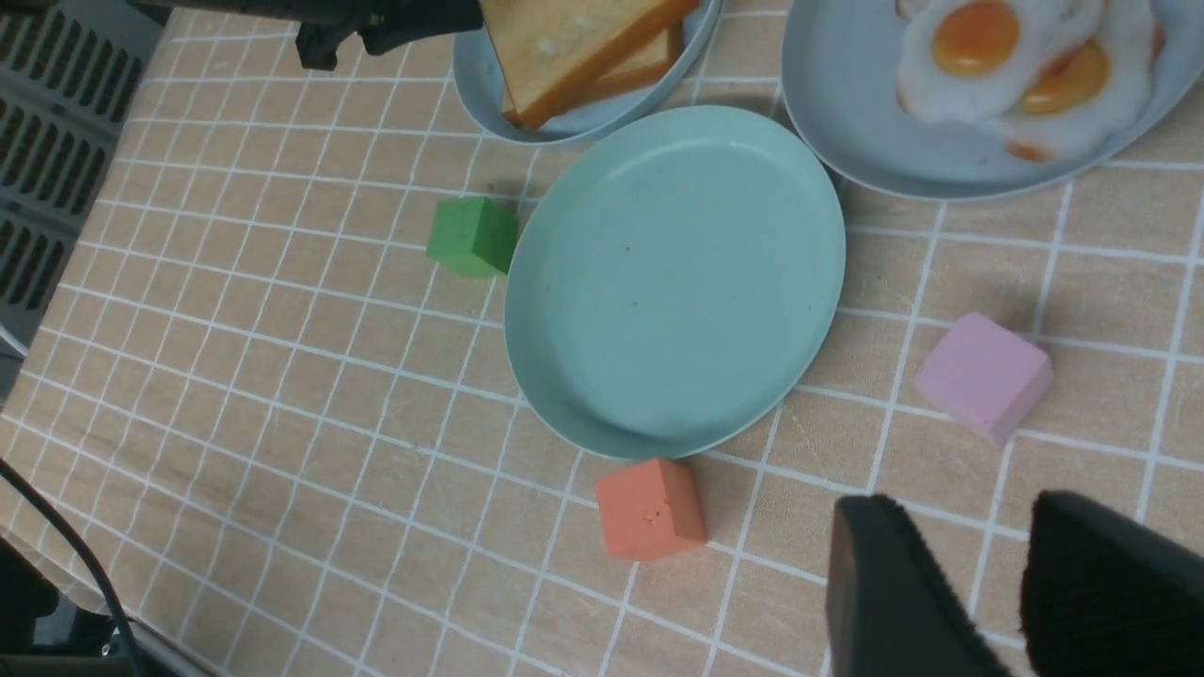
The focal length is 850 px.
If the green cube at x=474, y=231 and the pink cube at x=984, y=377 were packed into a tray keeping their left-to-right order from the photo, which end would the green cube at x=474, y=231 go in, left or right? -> left
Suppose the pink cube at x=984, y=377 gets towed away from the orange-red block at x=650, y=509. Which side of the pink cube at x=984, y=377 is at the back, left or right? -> left
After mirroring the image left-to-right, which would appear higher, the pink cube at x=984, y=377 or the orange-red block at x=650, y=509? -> the pink cube
